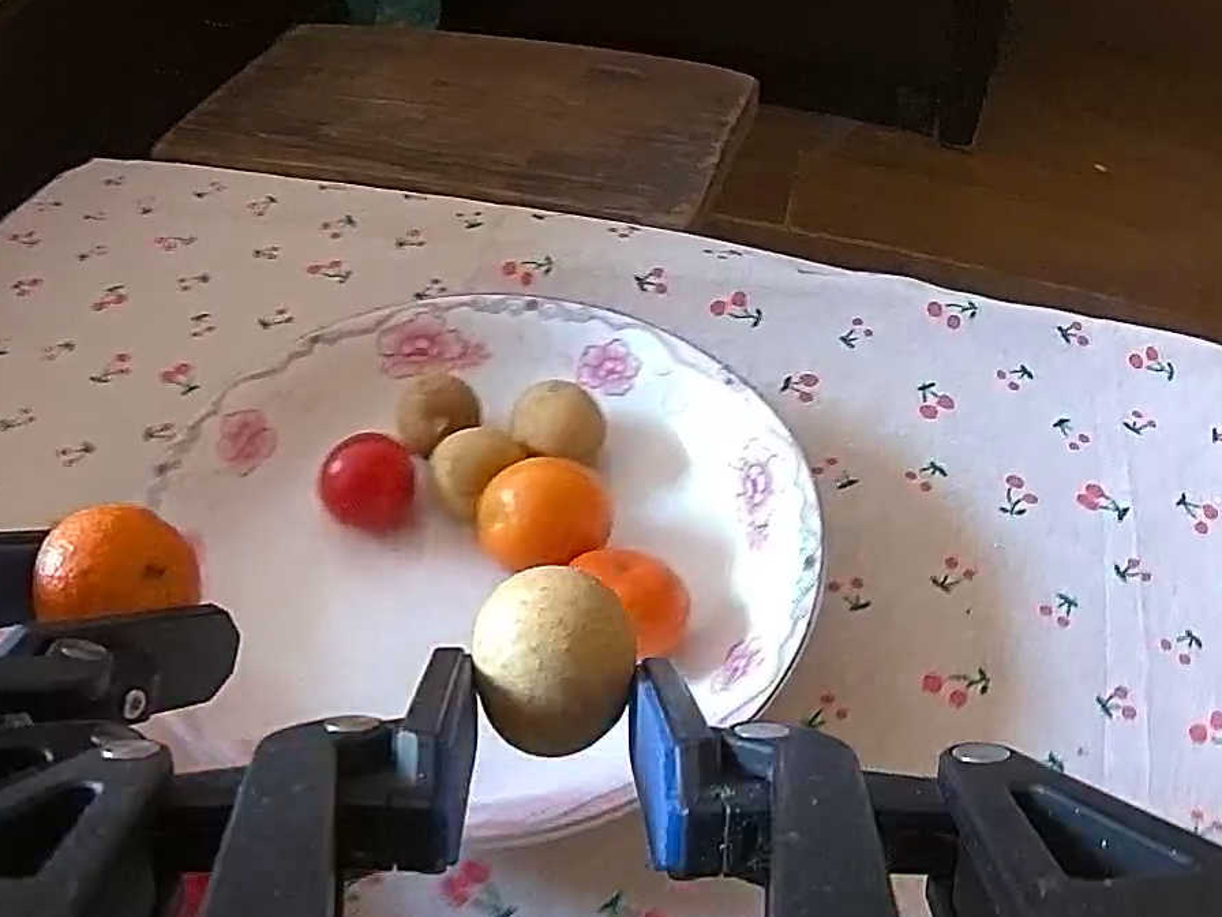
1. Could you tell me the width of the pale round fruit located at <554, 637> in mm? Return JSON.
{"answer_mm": 22}
